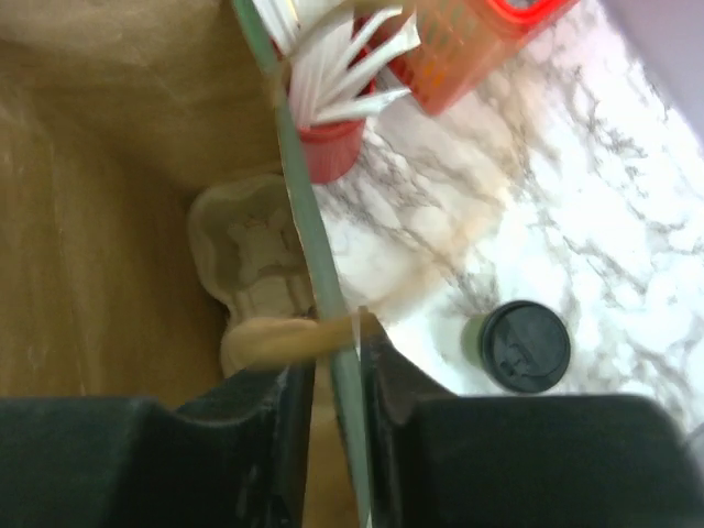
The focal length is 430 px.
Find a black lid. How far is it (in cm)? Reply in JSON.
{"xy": [524, 340], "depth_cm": 40.3}
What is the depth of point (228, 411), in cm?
7.1
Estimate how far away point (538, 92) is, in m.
0.560
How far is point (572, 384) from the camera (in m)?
0.520
